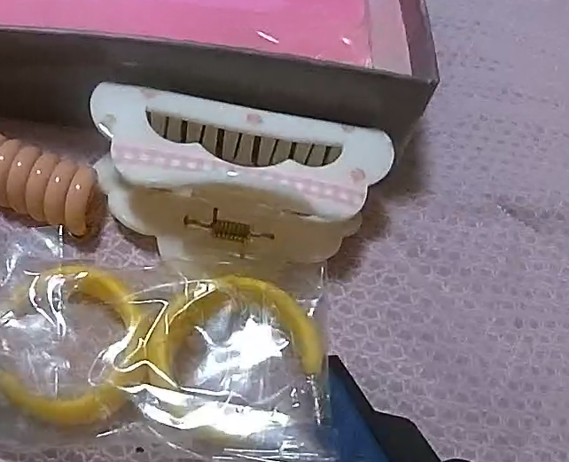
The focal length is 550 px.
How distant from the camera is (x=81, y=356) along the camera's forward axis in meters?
0.113

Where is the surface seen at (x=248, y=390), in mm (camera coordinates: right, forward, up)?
(-7, 115, -35)

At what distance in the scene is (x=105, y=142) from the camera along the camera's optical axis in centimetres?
14.4

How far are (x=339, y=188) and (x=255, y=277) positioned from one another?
0.029 meters

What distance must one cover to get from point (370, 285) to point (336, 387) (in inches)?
1.46

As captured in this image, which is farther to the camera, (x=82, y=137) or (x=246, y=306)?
(x=82, y=137)

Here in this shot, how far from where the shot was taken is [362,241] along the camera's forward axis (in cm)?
14.6

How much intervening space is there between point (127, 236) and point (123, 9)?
9.4 cm

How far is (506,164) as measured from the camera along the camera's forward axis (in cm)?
17.1

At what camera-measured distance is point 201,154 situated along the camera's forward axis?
0.401 ft

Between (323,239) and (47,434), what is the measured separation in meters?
0.078

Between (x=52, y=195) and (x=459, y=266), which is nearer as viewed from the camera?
(x=52, y=195)

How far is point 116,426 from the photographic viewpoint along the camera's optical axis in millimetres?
108

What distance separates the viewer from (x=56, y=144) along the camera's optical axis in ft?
0.462

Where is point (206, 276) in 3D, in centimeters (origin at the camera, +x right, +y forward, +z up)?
(-1.8, 12.7, -1.1)

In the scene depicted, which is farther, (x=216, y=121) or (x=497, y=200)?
(x=497, y=200)

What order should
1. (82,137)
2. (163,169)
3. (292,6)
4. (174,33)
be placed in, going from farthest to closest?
(292,6)
(174,33)
(82,137)
(163,169)

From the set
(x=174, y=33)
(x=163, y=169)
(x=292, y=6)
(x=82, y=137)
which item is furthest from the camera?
(x=292, y=6)

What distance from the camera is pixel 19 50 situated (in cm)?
12.0

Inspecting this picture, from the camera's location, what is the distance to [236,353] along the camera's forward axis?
118mm

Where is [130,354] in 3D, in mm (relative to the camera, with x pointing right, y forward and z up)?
(-33, 113, -27)

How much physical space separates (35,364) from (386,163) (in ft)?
0.317
